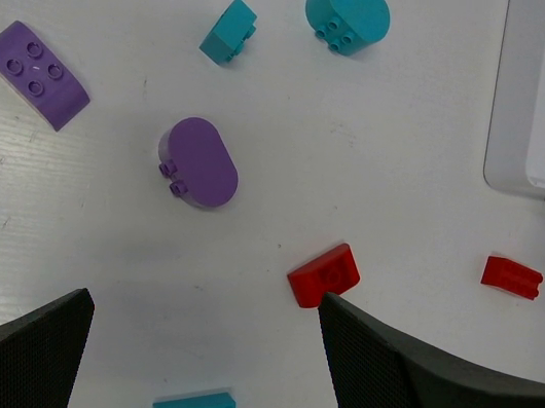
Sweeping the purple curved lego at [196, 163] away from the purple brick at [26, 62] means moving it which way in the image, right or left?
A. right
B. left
A
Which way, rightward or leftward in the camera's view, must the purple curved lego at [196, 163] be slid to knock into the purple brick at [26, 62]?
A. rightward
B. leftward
B
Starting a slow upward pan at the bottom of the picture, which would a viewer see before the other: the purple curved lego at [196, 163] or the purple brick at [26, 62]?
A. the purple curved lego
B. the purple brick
A
